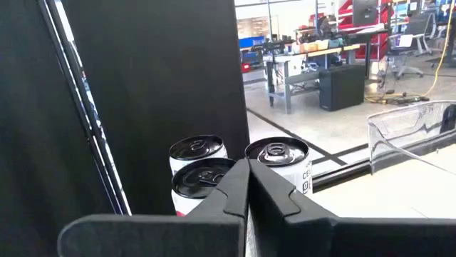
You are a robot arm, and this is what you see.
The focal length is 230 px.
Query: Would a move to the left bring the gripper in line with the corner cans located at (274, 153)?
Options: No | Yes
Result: No
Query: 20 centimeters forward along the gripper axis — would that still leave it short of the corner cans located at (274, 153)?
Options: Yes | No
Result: No
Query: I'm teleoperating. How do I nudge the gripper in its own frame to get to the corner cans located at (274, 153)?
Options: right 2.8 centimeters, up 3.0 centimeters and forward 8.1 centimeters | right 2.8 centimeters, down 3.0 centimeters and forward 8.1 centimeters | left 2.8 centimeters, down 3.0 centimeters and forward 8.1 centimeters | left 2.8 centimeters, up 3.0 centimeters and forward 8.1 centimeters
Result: right 2.8 centimeters, down 3.0 centimeters and forward 8.1 centimeters
